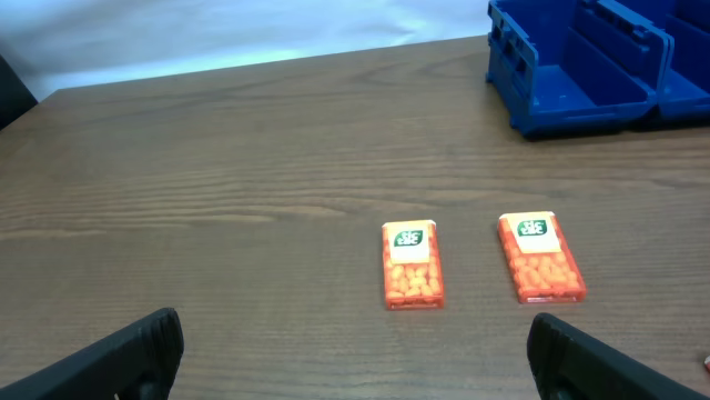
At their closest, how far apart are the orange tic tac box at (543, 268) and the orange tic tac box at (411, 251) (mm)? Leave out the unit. 42
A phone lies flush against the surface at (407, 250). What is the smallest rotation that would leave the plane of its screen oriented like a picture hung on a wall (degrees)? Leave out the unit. 87
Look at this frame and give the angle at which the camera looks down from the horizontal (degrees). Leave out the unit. 43
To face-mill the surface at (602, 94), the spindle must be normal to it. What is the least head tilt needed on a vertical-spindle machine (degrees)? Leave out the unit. 88
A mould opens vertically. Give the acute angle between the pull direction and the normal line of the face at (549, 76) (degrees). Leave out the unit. 2
